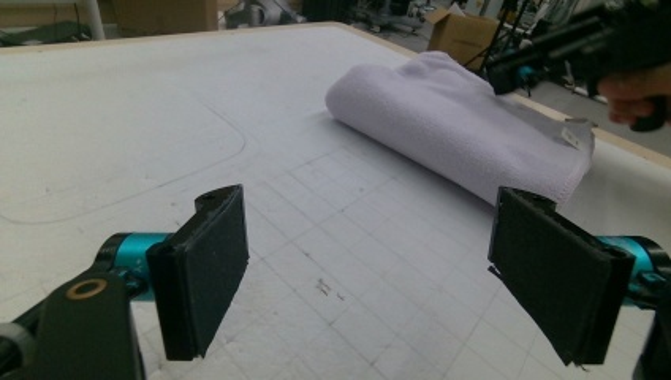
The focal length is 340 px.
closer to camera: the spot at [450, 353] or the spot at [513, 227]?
spot at [513, 227]
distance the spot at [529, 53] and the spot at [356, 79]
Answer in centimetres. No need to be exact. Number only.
14
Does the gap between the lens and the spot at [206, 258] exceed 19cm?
no
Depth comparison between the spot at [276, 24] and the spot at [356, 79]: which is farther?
spot at [276, 24]
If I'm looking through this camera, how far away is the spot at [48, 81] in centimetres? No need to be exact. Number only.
27
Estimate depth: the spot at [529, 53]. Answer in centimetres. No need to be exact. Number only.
27
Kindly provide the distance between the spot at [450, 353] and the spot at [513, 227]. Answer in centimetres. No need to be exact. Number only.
9
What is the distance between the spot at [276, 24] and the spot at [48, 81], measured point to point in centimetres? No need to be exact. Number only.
229
